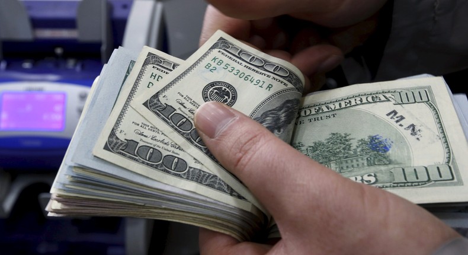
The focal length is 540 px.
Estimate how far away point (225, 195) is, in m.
0.258
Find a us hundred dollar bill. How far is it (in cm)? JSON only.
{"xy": [226, 86], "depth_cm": 29.7}
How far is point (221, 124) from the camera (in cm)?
25.2
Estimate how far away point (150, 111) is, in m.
0.281
